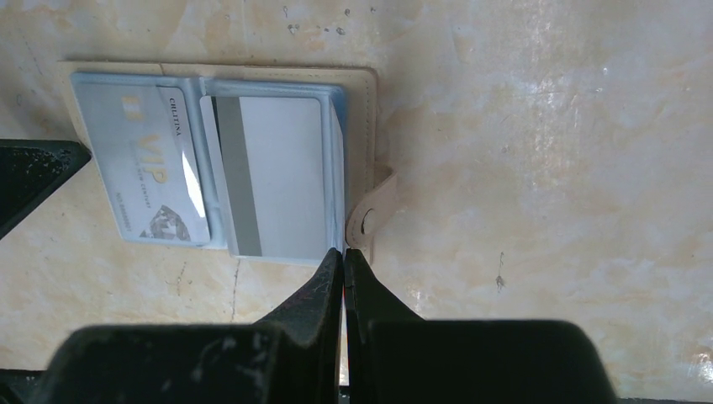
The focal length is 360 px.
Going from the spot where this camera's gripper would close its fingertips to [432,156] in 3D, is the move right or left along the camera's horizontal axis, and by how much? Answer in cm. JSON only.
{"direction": "right", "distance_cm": 3.8}

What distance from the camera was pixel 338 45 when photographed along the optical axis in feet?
0.498

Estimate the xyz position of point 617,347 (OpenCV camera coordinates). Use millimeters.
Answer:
(138, 76, 191)

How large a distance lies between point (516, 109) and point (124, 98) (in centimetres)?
17.8

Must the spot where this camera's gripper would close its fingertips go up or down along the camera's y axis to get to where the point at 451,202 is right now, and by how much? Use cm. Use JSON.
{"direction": "up", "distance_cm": 2.1}

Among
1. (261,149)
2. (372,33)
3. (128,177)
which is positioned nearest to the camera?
(372,33)

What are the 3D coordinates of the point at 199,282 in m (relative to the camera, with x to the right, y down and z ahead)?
(-0.102, 0.050, 0.234)

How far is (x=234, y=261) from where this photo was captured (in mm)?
220

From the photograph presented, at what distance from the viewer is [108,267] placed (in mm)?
247

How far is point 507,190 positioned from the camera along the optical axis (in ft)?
0.541

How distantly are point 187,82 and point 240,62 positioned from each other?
0.085 feet

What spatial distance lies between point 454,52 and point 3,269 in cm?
35.1

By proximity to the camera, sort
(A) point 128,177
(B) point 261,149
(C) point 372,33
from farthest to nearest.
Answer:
(A) point 128,177 > (B) point 261,149 > (C) point 372,33

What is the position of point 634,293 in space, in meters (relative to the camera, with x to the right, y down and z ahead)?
(0.135, 0.043, 0.174)

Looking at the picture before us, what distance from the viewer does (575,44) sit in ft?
0.441

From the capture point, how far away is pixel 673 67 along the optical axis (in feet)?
0.430

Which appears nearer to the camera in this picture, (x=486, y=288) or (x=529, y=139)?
(x=529, y=139)

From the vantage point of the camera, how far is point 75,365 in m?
0.031

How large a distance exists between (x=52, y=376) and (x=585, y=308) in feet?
0.699

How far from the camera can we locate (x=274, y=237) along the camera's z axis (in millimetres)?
190

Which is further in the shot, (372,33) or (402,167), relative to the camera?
(402,167)

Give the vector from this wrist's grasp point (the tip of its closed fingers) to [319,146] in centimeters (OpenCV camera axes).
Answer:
(-1.3, -4.6, 1.4)

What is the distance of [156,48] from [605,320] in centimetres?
25.9

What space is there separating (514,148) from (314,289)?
0.108 m

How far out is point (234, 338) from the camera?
33 mm

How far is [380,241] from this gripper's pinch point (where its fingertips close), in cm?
4.5

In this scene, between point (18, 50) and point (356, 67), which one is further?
point (18, 50)
